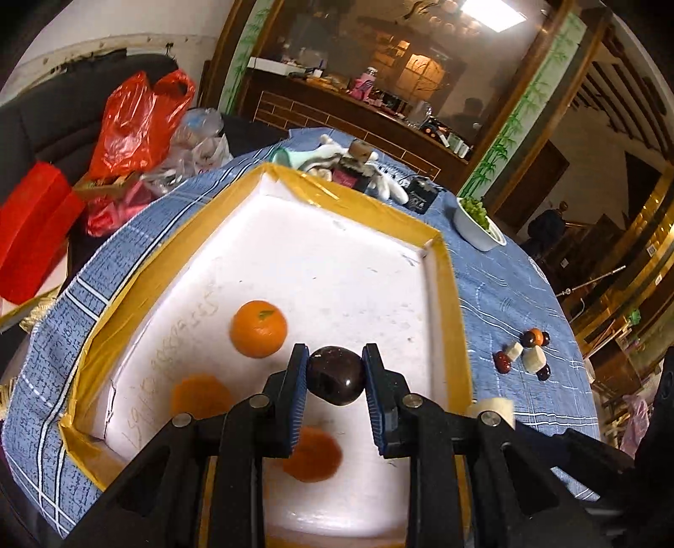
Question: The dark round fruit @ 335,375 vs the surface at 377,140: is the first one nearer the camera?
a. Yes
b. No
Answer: a

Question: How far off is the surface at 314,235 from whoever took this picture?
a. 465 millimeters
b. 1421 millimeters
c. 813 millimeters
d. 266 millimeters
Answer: d

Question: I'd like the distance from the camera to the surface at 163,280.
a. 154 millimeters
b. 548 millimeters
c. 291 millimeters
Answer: a

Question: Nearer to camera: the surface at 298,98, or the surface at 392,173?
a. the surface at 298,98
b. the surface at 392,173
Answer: b

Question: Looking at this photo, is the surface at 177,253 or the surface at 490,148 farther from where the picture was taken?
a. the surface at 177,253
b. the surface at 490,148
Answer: b

